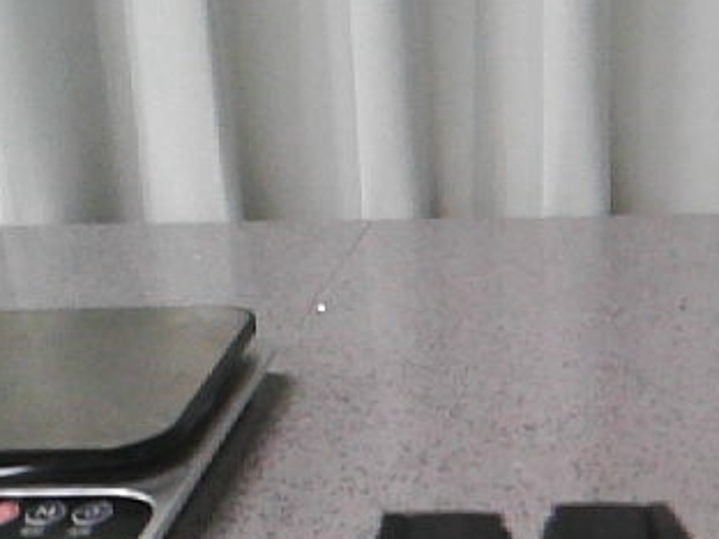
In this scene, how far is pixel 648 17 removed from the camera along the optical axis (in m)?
0.75

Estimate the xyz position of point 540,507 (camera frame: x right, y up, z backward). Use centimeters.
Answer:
(6.2, -8.2, -38.4)

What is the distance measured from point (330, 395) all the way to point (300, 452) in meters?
0.06

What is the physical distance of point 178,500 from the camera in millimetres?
368

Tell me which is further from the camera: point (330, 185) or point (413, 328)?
point (330, 185)

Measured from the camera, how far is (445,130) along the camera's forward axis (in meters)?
0.80

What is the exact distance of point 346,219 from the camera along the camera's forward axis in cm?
82.0

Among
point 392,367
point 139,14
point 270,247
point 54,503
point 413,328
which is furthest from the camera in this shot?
point 139,14

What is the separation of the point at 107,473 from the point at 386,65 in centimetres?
46.1

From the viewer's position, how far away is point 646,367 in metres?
0.50

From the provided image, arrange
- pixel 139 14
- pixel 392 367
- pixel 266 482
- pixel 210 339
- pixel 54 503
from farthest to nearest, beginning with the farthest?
pixel 139 14
pixel 392 367
pixel 210 339
pixel 266 482
pixel 54 503

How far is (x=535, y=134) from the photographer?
0.79 m

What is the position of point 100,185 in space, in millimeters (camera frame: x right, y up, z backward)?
(-188, 62, -868)

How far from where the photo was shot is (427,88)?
792 millimetres

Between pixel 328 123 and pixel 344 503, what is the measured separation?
45.7 centimetres

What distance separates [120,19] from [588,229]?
35.8 cm

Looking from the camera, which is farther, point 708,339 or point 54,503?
point 708,339

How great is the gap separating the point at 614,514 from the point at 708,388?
39.1 cm

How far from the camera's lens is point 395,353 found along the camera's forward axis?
1.776ft

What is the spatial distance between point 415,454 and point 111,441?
0.12m

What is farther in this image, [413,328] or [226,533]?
[413,328]

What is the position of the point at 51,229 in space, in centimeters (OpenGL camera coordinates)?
(-21.5, 2.8, -84.1)

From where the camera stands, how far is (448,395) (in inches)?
19.13
